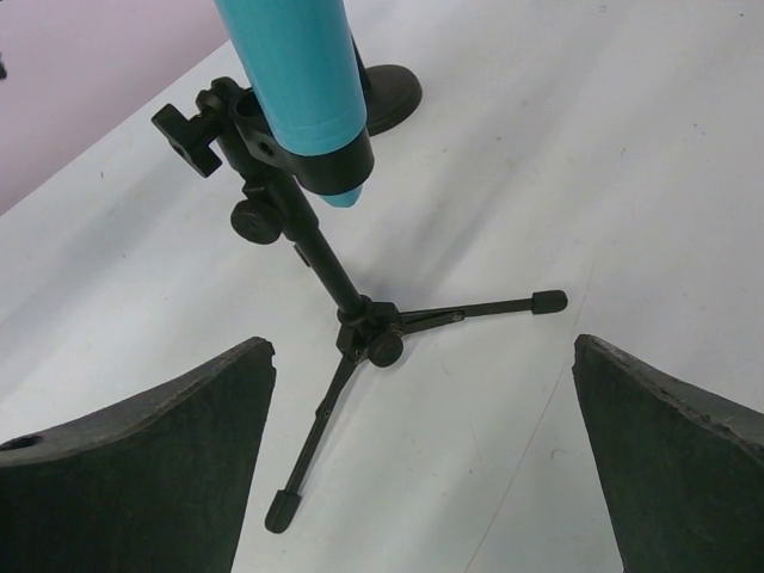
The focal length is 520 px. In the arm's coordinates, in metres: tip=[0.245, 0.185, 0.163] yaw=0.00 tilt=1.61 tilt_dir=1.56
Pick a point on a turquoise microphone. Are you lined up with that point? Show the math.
Turquoise microphone: at (295, 72)
Spot straight below the gripper: (507, 512)
Error right in the image ≈ -0.017 m
Error up in the image ≈ 0.052 m
Image right, in the arm's axes = (cos(yaw), sin(yaw)) = (cos(0.00), sin(0.00)) = (1.000, 0.000)
Image up, in the arm's axes = (-sin(yaw), cos(yaw)) = (0.000, 1.000)
Move = error right × image right + error up × image up = -0.017 × (1.000, 0.000) + 0.052 × (0.000, 1.000) = (-0.017, 0.052) m
New position = tip + move = (0.245, 0.185) + (-0.017, 0.052) = (0.228, 0.237) m
Length of the move = √((-0.017)² + 0.052²) = 0.055 m
Lined up (within 0.02 m)? 0.055 ≥ 0.02, so no
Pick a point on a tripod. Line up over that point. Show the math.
Tripod: at (358, 320)
Spot straight below the gripper: (507, 512)
Error right in the image ≈ -0.069 m
Error up in the image ≈ 0.101 m
Image right, in the arm's axes = (cos(yaw), sin(yaw)) = (cos(0.00), sin(0.00)) = (1.000, 0.000)
Image up, in the arm's axes = (-sin(yaw), cos(yaw)) = (0.000, 1.000)
Move = error right × image right + error up × image up = -0.069 × (1.000, 0.000) + 0.101 × (0.000, 1.000) = (-0.069, 0.101) m
New position = tip + move = (0.245, 0.185) + (-0.069, 0.101) = (0.176, 0.286) m
Length of the move = √((-0.069)² + 0.101²) = 0.122 m
Lined up before the move (within 0.02 m)? 0.122 ≥ 0.02, so no
